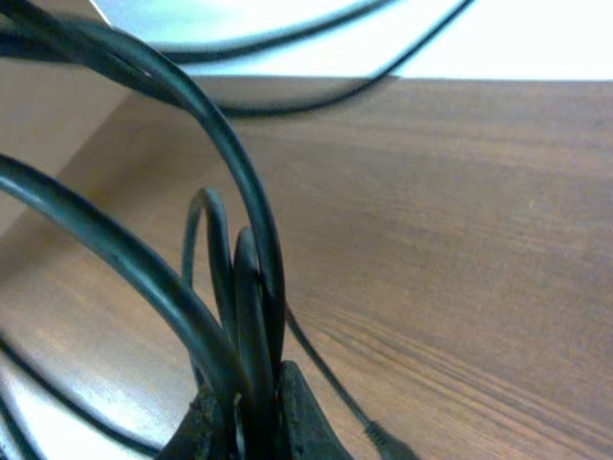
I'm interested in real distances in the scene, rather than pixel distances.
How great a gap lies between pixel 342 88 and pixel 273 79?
0.161 metres

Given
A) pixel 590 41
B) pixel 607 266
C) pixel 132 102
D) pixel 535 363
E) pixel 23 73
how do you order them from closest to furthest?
pixel 535 363
pixel 607 266
pixel 590 41
pixel 23 73
pixel 132 102

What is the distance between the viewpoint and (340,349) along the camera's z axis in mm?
441

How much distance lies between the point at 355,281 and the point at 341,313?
0.135 feet

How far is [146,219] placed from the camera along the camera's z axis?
0.683m

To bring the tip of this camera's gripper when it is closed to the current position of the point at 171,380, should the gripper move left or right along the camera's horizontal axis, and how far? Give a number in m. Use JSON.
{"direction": "left", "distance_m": 0.153}

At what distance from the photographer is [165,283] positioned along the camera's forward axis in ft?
0.231

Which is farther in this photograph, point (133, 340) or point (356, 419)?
point (133, 340)

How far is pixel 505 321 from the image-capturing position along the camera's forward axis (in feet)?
1.330

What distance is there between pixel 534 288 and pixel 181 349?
39.4 cm

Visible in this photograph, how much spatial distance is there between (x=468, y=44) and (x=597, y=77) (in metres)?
0.153

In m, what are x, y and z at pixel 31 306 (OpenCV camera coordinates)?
(-0.469, 0.130, 0.660)

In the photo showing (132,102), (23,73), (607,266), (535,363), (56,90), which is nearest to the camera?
(535,363)

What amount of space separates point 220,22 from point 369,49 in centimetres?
29.0

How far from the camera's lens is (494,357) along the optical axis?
1.281ft

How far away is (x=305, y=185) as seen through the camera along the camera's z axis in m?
0.600

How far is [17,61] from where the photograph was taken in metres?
0.770

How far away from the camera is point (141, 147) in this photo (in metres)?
0.828

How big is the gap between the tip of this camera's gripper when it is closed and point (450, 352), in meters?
0.352

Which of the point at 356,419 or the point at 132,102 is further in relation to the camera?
the point at 132,102

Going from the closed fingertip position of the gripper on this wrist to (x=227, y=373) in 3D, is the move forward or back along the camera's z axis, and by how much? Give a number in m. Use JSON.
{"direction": "back", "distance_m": 0.021}

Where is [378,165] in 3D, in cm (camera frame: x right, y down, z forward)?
(9.6, -8.7, 57.5)

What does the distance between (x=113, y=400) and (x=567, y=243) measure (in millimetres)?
540

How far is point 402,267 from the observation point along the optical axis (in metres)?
0.473

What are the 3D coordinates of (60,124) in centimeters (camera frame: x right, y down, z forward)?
(-54.8, -23.6, 87.1)

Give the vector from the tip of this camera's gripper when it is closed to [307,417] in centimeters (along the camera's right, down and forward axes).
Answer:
(1.0, -0.4, -2.7)

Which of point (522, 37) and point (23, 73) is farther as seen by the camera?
point (23, 73)
